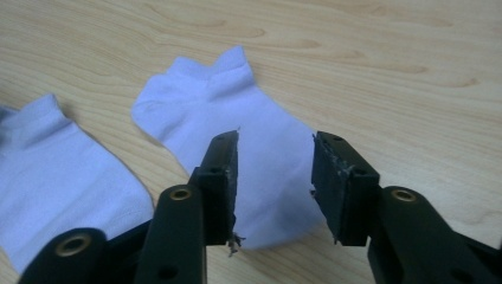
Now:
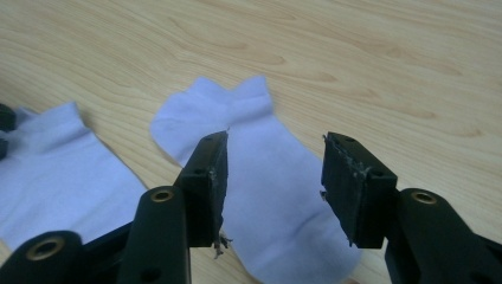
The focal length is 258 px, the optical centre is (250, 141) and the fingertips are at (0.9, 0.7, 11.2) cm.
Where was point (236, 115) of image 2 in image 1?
[217, 90]
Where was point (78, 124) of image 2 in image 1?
[58, 116]
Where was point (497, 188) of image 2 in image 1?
[498, 135]
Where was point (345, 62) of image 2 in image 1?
[327, 26]
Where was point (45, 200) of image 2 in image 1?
[30, 193]
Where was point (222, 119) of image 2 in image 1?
[203, 95]
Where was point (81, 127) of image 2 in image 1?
[61, 118]
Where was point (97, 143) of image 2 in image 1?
[79, 133]
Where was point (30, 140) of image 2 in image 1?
[12, 135]
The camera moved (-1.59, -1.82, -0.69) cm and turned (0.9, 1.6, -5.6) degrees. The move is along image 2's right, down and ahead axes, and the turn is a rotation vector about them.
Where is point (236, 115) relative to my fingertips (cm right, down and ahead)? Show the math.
Match in image 1: (217, 90)
Lens distortion: small
Without the rotation = (217, 90) rotated by (-0.9, -1.6, 5.6) degrees = (215, 91)
Shift in y = 91 − 115 = -24 px
Pixels from centre = 91 − 141 = -50 px
Depth = (focal length × move down − pixels from centre × move ahead) ÷ shift = (258 × (-1.82) − (-50) × (-0.69)) ÷ (-24) = (-469.56 − 34.5) ÷ (-24) = -504.06 ÷ (-24) = 21.0 cm
Right of the camera = (x − centre x) × depth ÷ focal length = (236 − 250) × 21.0 ÷ 258 = -1.1 cm
Down from the camera = (y − centre y) × depth ÷ focal length = (115 − 141) × 21.0 ÷ 258 = -2.1 cm
Offset = (right, down, depth) − fingertips = (-1.1, -2.1, 21.0) − (0.9, 0.7, 11.2) = (-2.0, -2.8, 9.8) cm
Between the fingers? no
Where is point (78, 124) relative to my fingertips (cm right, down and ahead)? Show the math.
Match in image 1: (58, 116)
Lens distortion: small
Without the rotation = (58, 116) rotated by (-0.9, -1.6, 5.6) degrees = (50, 100)
Shift in x = 50 − 78 = -28 px
Pixels from centre = 50 − 250 = -200 px
Depth = (focal length × move right − pixels from centre × move ahead) ÷ shift = (258 × (-1.59) − (-200) × (-0.69)) ÷ (-28) = (-410.22 − 138) ÷ (-28) = -548.22 ÷ (-28) = 19.6 cm
Right of the camera = (x − centre x) × depth ÷ focal length = (78 − 250) × 19.6 ÷ 258 = -13.1 cm
Down from the camera = (y − centre y) × depth ÷ focal length = (124 − 141) × 19.6 ÷ 258 = -1.3 cm
Offset = (right, down, depth) − fingertips = (-13.1, -1.3, 19.6) − (0.9, 0.7, 11.2) = (-14.0, -2.0, 8.4) cm
Between the fingers? no
